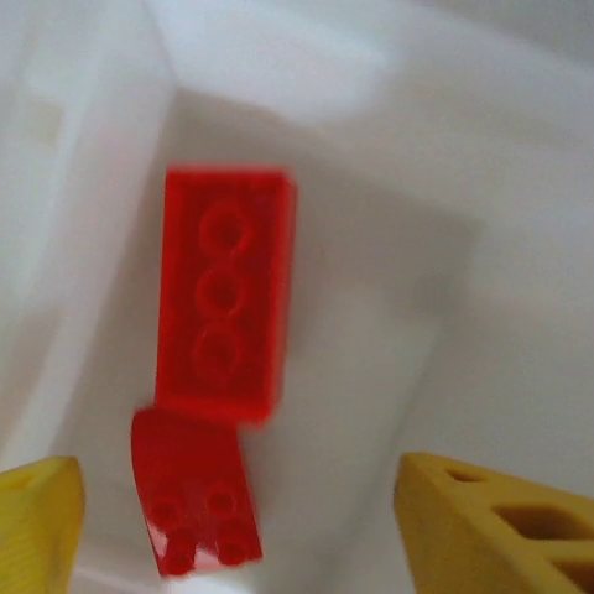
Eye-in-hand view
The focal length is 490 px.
Input: In OpenGL-style texture coordinates with v = 0 at the bottom of the image, which has the smaller v, the shorter red brick seen at (194, 514) or the long red brick seen at (223, 297)?
Output: the shorter red brick
Input: Sliding a ruler held flat across the picture from its bottom edge upward, which of the long red brick seen at (223, 297) or the shorter red brick seen at (194, 514) does the ruler reach first?
Output: the shorter red brick
Input: If this photo were flipped left to right, which half would the shorter red brick seen at (194, 514) appear in, left or right?
Output: right
